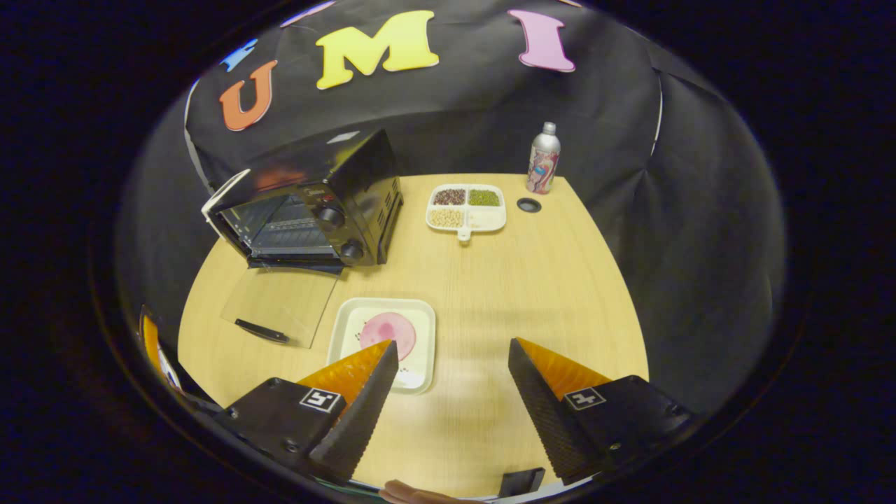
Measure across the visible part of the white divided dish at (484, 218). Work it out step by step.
True span ≈ 16.6 cm
Edges: (426, 212), (505, 212)
Span in the image = 505 - 426 = 79 px
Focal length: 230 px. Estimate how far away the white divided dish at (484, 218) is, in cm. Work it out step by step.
Depth = focal length · true span / span in the image = 230 · 16.6 / 79 = 48.3 cm
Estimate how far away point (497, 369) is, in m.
0.26
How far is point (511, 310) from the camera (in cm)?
32.2
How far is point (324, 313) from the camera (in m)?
0.34
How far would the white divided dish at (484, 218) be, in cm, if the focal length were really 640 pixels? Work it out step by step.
Depth = focal length · true span / span in the image = 640 · 16.6 / 79 = 134.5 cm
